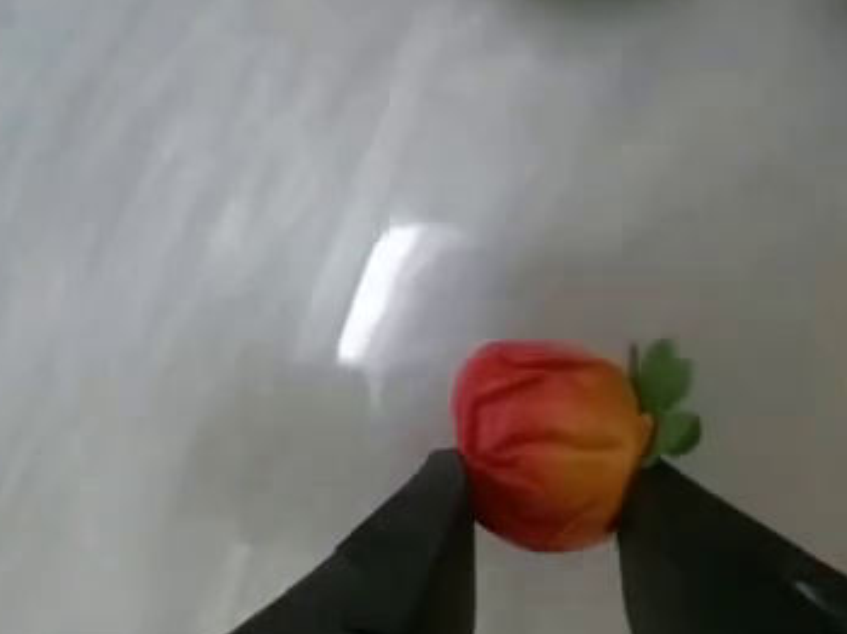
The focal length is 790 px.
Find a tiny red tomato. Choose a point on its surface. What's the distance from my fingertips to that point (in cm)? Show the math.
Where the fingertips would meet: at (547, 492), depth: about 11.0 cm
Tiny red tomato: at (545, 444), depth: about 10.3 cm
Ahead = object depth - fingertip depth = 10.3 - 11.0 = -0.7 cm
Right of the fingertips: about -0.1 cm
Down from the fingertips: about -0.7 cm
Distance = sqrt(ahead^2 + right^2 + down^2) = sqrt((-0.7)^2 + (-0.1)^2 + (-0.7)^2) = 1.0 cm
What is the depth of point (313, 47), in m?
0.153
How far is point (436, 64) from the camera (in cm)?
15.2
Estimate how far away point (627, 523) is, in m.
0.097
